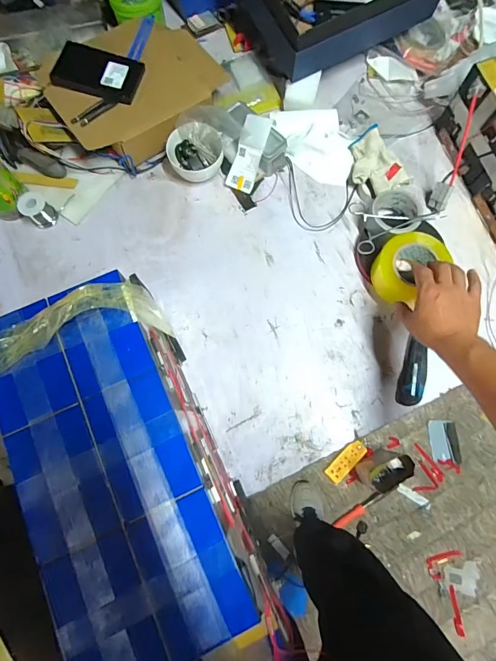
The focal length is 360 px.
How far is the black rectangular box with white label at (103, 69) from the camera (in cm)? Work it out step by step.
Opposite edges: (55, 62), (139, 85)
Real size ≈ 17.7 cm
Size in pixels = sqrt((139 - 55)^2 + (85 - 62)^2) = 87 px
Distance from the camera = focal length * real size / size in pixels = 360 * 17.7 / 87 = 73.2 cm
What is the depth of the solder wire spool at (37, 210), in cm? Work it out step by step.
Opposite edges: (21, 194), (53, 226)
Real size ≈ 9.1 cm
Size in pixels = sqrt((53 - 21)^2 + (226 - 194)^2) = 45 px
Distance from the camera = focal length * real size / size in pixels = 360 * 9.1 / 45 = 72.8 cm
